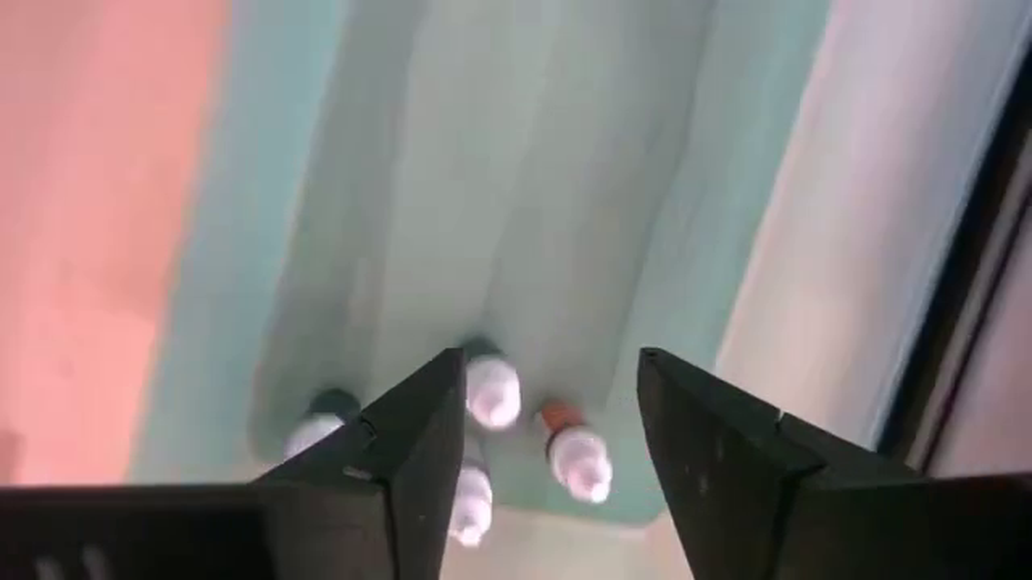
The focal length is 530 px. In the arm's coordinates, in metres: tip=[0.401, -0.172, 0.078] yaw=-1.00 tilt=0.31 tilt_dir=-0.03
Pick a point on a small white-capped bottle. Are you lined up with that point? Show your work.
Small white-capped bottle: pixel (574, 450)
Going straight down, the gripper lands at: (504, 316)
Gap right in the image ~ 0.018 m
Gap up in the image ~ -0.040 m
Image right, in the arm's axes = (cos(yaw), sin(yaw)) = (cos(-1.00), sin(-1.00)) = (0.540, -0.841)
Image up, in the arm's axes = (-sin(yaw), cos(yaw)) = (0.841, 0.540)
Move = gap right * image right + gap up * image up = 0.018 * (0.540, -0.841) + (-0.040) * (0.841, 0.540) = (-0.024, -0.037) m
Goal = tip + move = (0.401, -0.172) + (-0.024, -0.037) = (0.377, -0.209) m
Distance to move = sqrt((-0.024)**2 + (-0.037)**2) = 0.044 m
Lined up (within 0.02 m)? 0.044 >= 0.02, so no
